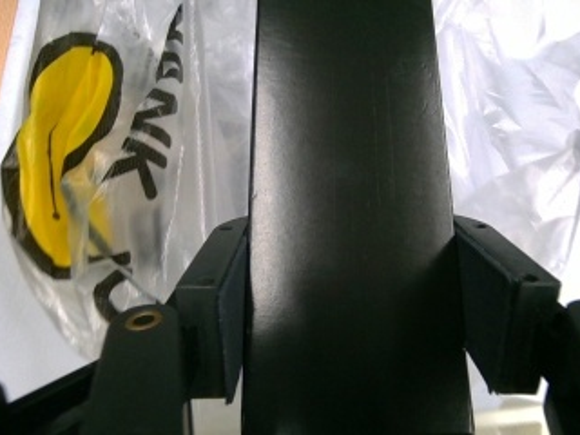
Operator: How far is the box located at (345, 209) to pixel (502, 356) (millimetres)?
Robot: about 43 millimetres
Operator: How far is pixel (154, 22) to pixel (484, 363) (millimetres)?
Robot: about 231 millimetres
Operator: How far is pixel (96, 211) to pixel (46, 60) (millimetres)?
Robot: about 69 millimetres
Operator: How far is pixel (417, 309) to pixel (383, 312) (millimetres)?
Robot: about 8 millimetres
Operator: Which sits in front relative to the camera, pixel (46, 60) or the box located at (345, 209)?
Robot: the box located at (345, 209)
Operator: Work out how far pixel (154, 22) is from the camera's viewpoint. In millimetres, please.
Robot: about 223 millimetres
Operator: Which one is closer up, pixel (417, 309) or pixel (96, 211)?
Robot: pixel (417, 309)
